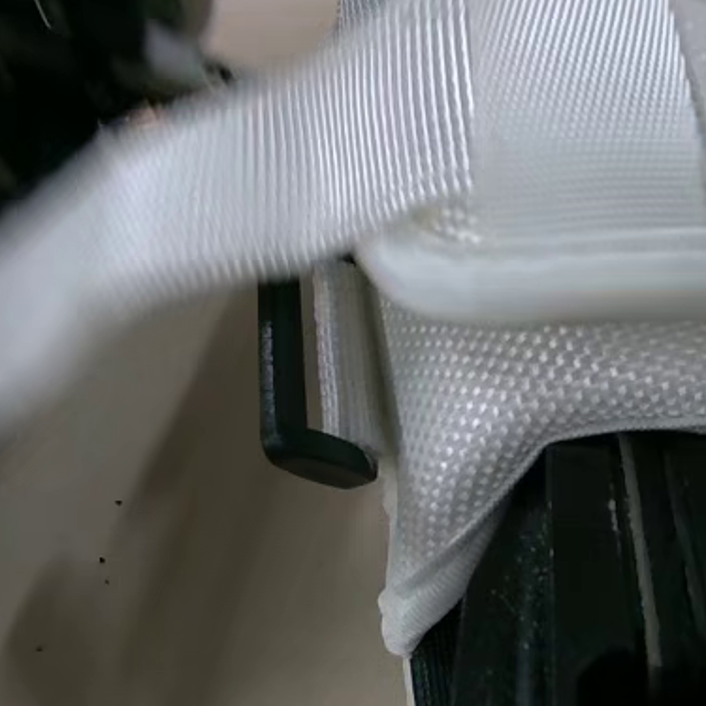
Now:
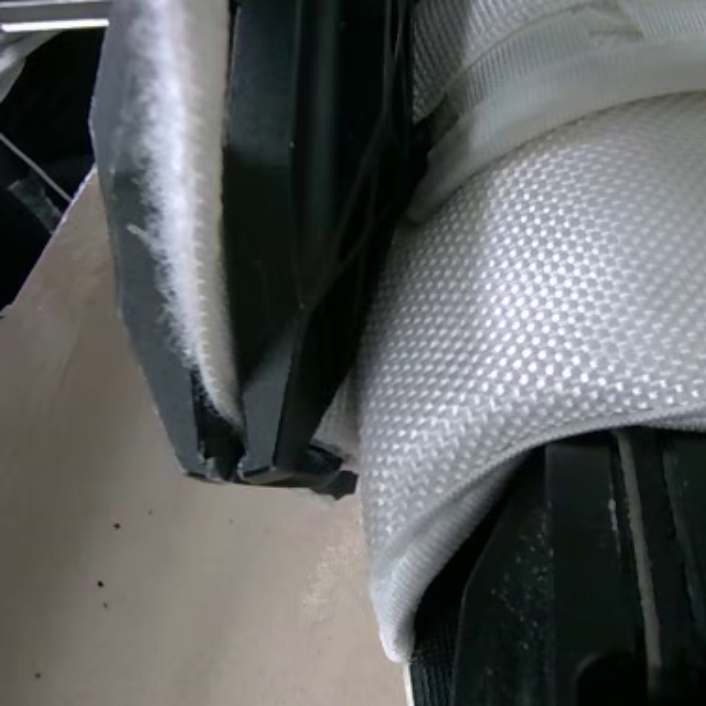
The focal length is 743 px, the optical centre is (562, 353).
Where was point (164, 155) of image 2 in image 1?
moved
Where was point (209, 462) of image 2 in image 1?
moved
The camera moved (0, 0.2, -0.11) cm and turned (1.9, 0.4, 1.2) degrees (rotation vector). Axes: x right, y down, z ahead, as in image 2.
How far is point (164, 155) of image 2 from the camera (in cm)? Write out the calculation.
In image 1: it moved, so can't triangulate
Depth ≈ 6.0 cm
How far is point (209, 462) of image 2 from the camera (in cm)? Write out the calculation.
In image 1: it moved, so can't triangulate
Depth ≈ 6.3 cm
